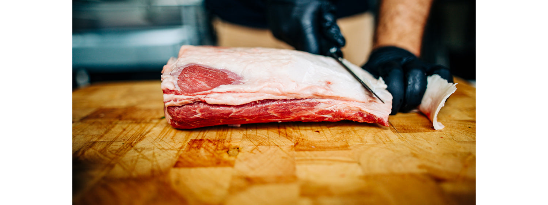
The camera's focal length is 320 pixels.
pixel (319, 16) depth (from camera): 0.487 meters.
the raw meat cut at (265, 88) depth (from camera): 0.347 meters.
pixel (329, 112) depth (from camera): 0.361 meters.
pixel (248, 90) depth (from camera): 0.345 meters.
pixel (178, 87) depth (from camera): 0.343 meters.
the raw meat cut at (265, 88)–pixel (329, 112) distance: 0.077 meters.
